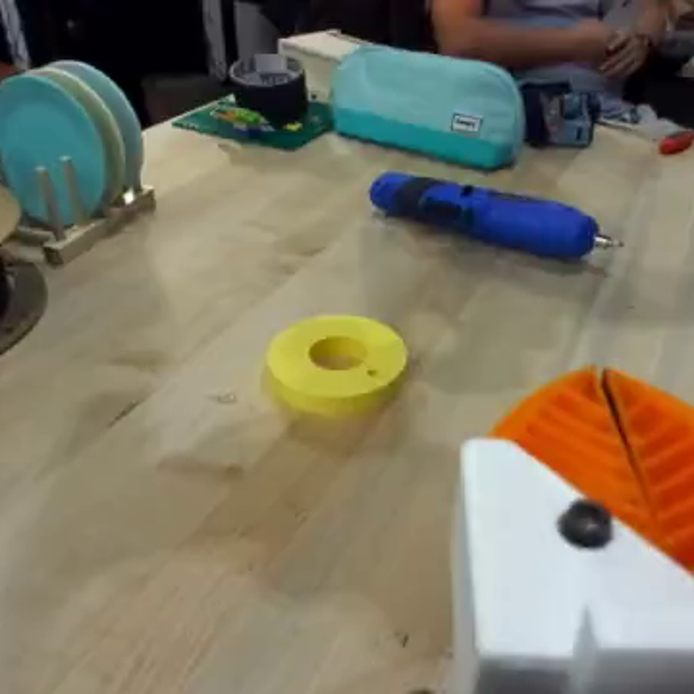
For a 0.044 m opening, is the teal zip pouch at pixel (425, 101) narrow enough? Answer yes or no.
no
